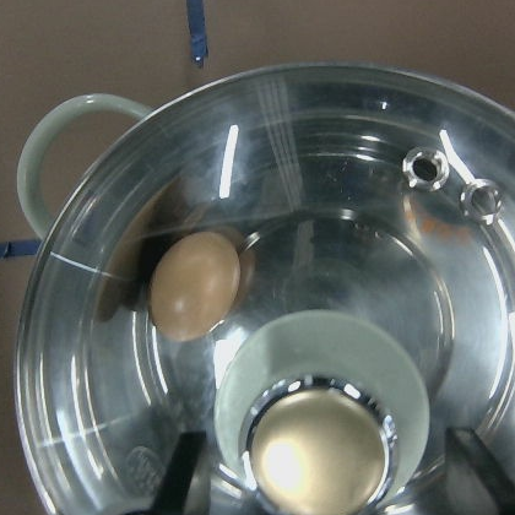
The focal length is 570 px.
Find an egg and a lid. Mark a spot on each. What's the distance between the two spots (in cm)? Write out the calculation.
Egg: pixel (194, 291), depth ≈ 27.8 cm
Lid: pixel (351, 245), depth ≈ 30.1 cm
Gap across the image ≈ 8.2 cm
Depth gap = 30.1 - 27.8 = 2.3 cm
Distance = sqrt(gap across the image^2 + depth gap^2) = sqrt(8.2^2 + 2.3^2) = 8.5 cm
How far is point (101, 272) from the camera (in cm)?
23.8
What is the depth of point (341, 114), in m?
0.22
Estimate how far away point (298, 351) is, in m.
0.18
